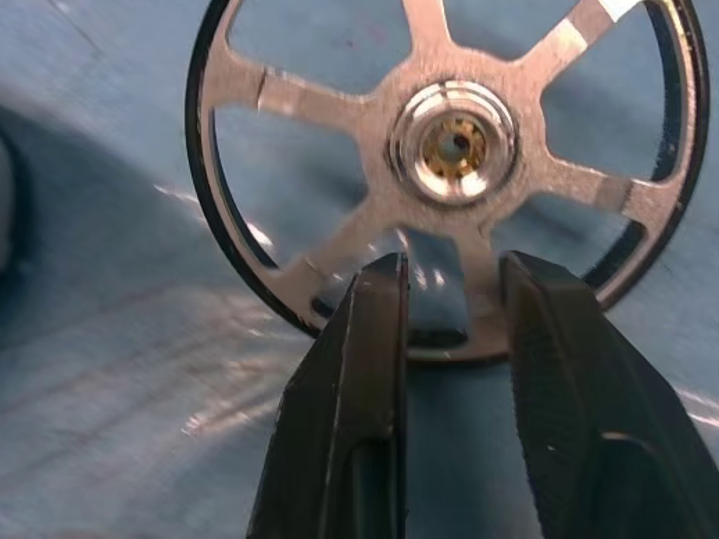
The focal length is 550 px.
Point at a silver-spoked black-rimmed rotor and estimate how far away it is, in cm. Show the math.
Position in the image: (447, 135)
Opposite edges: (186, 117), (707, 117)
Apparent span = 707 - 186 = 521 px
Actual span ≈ 9.1 cm
Depth = focal length * actual span / apparent span = 550 * 9.1 / 521 = 9.6 cm
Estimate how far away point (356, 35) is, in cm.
15.6
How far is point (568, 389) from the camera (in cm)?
6.7
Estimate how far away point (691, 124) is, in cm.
9.1
